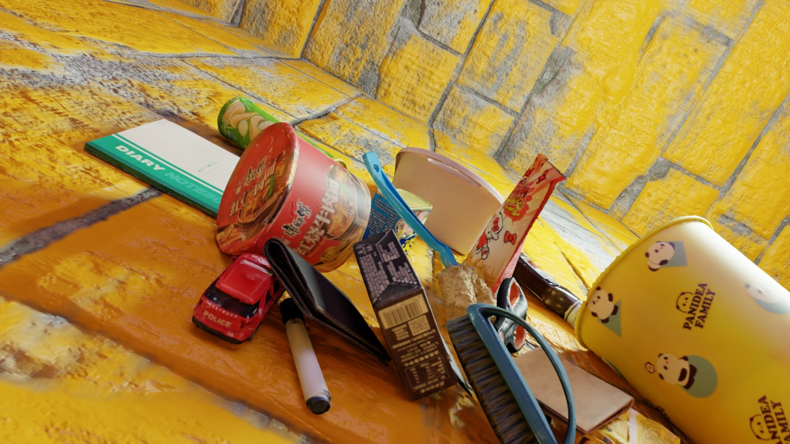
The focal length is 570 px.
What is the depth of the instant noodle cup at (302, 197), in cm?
57.2
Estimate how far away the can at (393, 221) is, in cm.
73.4
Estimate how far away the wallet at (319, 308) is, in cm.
48.3
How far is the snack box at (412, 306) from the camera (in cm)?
49.5
